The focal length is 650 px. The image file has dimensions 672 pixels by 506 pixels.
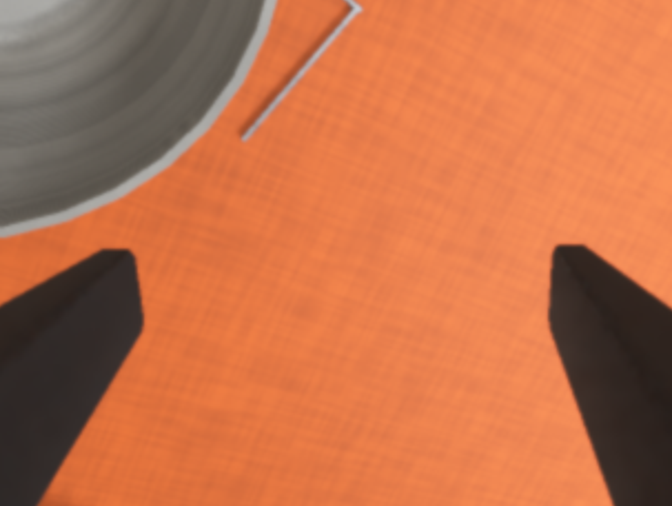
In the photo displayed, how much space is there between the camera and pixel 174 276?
256 mm

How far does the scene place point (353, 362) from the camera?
28.7cm

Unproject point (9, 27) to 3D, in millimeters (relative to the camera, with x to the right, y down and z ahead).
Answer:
(-104, -72, 205)

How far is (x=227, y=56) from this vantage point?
7.34 inches

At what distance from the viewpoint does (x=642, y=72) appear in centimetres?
25.0

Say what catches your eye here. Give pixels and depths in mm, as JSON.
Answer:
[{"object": "hex key", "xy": [316, 54], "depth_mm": 225}]

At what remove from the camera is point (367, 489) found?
317mm

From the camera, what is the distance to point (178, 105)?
19.6 cm

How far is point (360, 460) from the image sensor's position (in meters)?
0.310

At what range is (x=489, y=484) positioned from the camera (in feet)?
1.082
